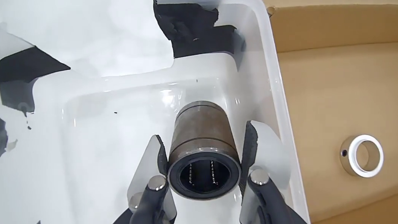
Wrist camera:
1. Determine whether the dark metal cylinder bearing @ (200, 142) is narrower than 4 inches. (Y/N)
Y
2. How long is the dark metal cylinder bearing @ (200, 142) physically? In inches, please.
approx. 2.9 inches
